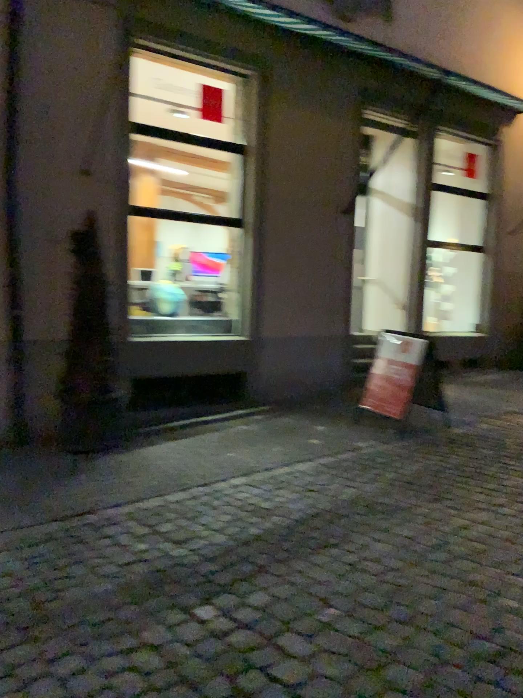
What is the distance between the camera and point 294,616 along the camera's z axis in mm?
2578

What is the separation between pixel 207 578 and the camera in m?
2.98

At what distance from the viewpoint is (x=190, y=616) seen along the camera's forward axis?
2.62 metres

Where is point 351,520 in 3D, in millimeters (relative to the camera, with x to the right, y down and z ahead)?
(575, 1134, 3660)

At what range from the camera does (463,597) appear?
2.66 m

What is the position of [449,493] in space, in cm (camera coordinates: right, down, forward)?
(133, 107, 408)

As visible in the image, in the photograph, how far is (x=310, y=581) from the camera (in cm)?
290

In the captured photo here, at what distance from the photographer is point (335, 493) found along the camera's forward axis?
4.19 metres

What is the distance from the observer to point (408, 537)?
3.36m

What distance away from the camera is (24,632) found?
253cm

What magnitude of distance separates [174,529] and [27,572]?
886 millimetres

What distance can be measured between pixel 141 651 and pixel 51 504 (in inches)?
79.5

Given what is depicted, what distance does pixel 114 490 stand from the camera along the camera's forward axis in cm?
434

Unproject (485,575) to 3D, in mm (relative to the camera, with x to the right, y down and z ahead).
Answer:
(1109, 1155, 2859)
